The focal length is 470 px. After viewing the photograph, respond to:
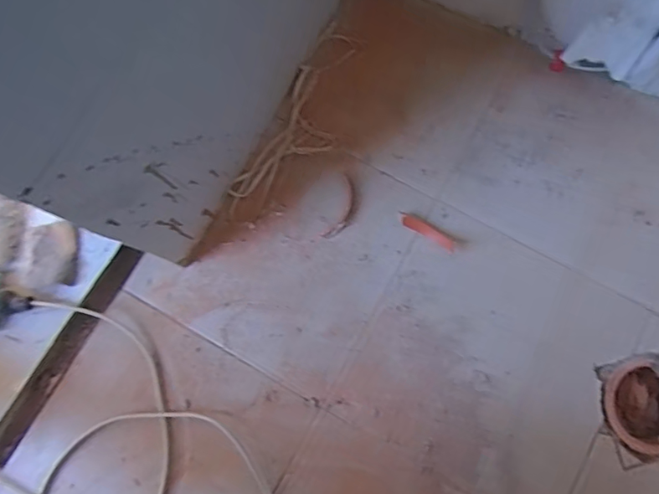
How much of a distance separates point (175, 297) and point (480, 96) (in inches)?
19.38

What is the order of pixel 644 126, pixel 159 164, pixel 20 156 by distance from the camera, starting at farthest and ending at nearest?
pixel 644 126 → pixel 159 164 → pixel 20 156

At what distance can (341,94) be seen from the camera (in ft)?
2.200

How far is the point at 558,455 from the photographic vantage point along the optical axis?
542mm

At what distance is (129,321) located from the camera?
0.623 m

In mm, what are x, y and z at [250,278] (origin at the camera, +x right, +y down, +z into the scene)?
(-102, 41, 631)

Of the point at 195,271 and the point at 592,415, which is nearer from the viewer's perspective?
the point at 592,415

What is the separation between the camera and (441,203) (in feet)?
2.035

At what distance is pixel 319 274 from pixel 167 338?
0.684ft

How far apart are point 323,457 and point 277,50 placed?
51.3 cm

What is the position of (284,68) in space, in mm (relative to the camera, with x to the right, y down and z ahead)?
(-60, -244, 655)

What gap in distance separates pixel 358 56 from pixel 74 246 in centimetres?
46.2

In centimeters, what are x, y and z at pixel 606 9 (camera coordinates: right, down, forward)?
(31.1, -26.7, 50.8)

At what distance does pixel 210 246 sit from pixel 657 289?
0.581 m

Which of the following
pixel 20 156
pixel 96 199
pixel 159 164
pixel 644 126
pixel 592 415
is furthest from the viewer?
pixel 644 126

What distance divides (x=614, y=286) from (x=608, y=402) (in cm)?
14.3

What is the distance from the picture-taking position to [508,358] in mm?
571

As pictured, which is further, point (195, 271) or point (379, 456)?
point (195, 271)

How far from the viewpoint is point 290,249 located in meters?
0.630

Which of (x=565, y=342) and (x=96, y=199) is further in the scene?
(x=565, y=342)

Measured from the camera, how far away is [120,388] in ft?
2.024

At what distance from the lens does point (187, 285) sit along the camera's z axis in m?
0.637

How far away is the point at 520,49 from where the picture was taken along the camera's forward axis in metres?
0.648
